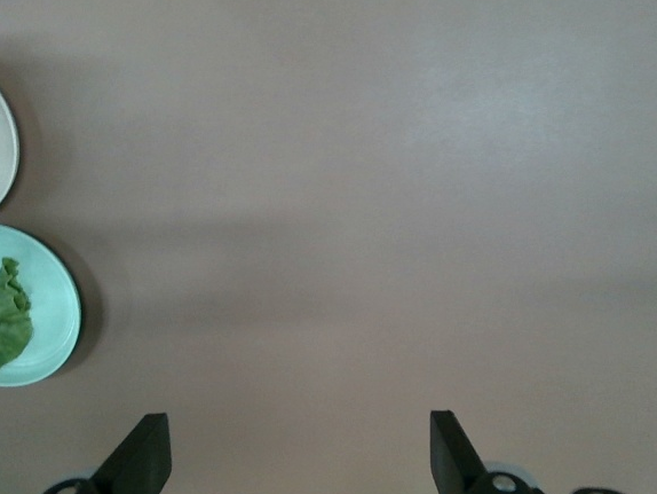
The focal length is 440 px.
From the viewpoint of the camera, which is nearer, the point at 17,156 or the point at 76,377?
the point at 17,156

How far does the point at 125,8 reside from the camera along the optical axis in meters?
0.468

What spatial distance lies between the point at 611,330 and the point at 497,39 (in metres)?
0.355

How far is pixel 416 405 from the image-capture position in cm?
53.7

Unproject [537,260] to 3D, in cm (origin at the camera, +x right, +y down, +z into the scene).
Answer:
(23.7, 1.6, 50.0)

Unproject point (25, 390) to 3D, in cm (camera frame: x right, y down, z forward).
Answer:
(-38.5, 18.2, 55.6)

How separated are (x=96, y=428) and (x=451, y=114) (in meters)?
0.577

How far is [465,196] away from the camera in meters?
0.490

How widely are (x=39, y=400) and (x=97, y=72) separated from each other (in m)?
0.410

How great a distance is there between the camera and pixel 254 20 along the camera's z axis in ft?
1.527

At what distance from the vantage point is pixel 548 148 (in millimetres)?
478

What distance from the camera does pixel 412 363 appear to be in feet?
1.731

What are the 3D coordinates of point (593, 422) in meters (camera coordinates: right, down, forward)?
(0.326, 0.215, 0.534)

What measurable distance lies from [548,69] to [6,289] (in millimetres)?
653

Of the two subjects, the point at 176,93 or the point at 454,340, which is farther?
the point at 454,340

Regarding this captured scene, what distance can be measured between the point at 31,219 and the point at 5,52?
0.182m

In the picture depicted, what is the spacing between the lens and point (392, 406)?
539mm

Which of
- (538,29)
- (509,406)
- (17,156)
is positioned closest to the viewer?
(538,29)

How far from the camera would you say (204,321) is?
528 mm

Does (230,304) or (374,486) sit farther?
(374,486)

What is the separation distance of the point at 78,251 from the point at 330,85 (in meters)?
0.348

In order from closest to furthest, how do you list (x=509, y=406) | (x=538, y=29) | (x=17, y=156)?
(x=538, y=29)
(x=17, y=156)
(x=509, y=406)

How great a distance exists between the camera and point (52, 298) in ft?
1.714
